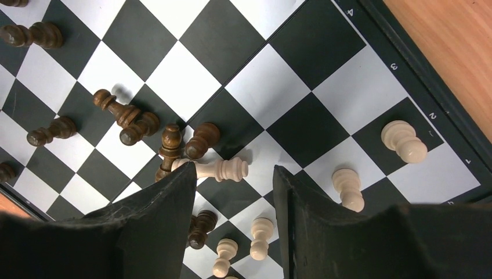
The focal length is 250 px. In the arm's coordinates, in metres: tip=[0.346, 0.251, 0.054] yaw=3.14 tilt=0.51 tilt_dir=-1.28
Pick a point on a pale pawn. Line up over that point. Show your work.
Pale pawn: pixel (400, 139)
Where the gripper would land: (235, 164)
Gap right in the picture ≈ 0.088 m
Gap up in the picture ≈ 0.023 m
Picture right, in the arm's axes = (cos(yaw), sin(yaw)) = (cos(3.14), sin(3.14)) = (-1.000, 0.002)
Picture up, in the arm's axes = (-sin(yaw), cos(yaw)) = (-0.002, -1.000)
Move = gap right * picture right + gap up * picture up = 0.088 * (-1.000, 0.002) + 0.023 * (-0.002, -1.000) = (-0.088, -0.023) m
Target = tip + move = (0.346, 0.251) + (-0.088, -0.023) = (0.258, 0.228) m
Length of the move = sqrt((-0.088)^2 + (-0.023)^2) = 0.091 m
Lined up already (within 0.02 m)? 0.091 >= 0.02, so no
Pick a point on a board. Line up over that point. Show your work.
Board: pixel (301, 72)
Where the gripper would land: (235, 164)
Gap right in the picture ≈ 0.037 m
Gap up in the picture ≈ 0.054 m
Picture right, in the arm's axes = (cos(yaw), sin(yaw)) = (cos(3.14), sin(3.14)) = (-1.000, 0.002)
Picture up, in the arm's axes = (-sin(yaw), cos(yaw)) = (-0.002, -1.000)
Move = gap right * picture right + gap up * picture up = 0.037 * (-1.000, 0.002) + 0.054 * (-0.002, -1.000) = (-0.037, -0.054) m
Target = tip + move = (0.346, 0.251) + (-0.037, -0.054) = (0.309, 0.197) m
Length of the move = sqrt((-0.037)^2 + (-0.054)^2) = 0.065 m
Lined up already (within 0.02 m)? 0.065 >= 0.02, so no
